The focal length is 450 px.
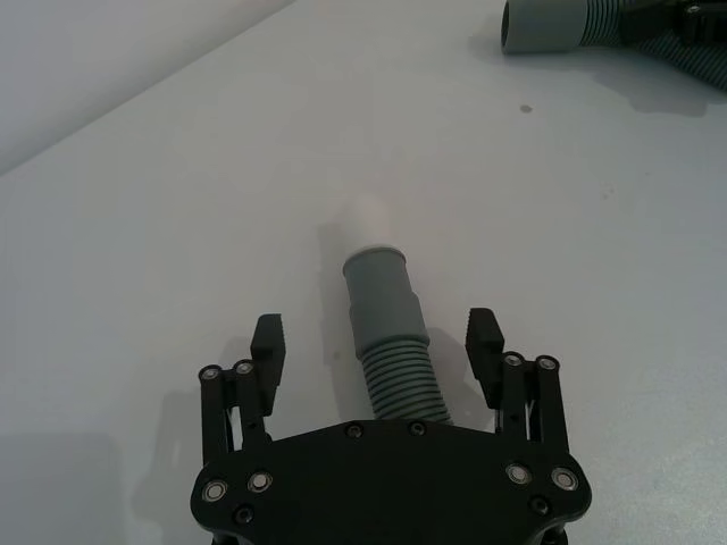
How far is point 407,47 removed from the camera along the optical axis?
0.252 m

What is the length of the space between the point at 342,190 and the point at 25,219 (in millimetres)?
131

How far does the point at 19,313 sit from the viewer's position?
0.521ft

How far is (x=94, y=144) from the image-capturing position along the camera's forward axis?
20.2cm

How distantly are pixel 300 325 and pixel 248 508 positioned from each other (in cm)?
7.2

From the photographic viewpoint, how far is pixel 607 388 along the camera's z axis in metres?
0.163

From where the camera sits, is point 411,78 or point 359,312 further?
point 411,78

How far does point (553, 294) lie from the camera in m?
0.178

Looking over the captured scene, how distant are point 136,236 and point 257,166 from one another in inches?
2.31

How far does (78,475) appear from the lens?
0.134 m

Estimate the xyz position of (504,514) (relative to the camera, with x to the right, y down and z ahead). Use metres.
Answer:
(0.031, 0.052, 0.095)

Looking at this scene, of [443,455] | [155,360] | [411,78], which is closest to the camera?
[443,455]

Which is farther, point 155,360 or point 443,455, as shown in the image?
point 155,360

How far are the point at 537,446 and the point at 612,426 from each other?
6.5 cm

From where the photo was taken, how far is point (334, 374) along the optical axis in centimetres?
15.6

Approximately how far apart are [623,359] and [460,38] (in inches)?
7.85

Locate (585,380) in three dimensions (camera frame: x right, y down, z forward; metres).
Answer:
(0.082, 0.039, 0.162)

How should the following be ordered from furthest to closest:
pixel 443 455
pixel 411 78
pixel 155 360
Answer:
pixel 411 78, pixel 155 360, pixel 443 455

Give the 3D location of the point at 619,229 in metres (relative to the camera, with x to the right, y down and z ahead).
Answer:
(0.115, -0.020, 0.199)

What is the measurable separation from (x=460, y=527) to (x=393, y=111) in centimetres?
18.7

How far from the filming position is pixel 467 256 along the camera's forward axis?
18.3 cm

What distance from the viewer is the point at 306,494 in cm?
9.9

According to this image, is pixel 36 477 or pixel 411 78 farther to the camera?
pixel 411 78
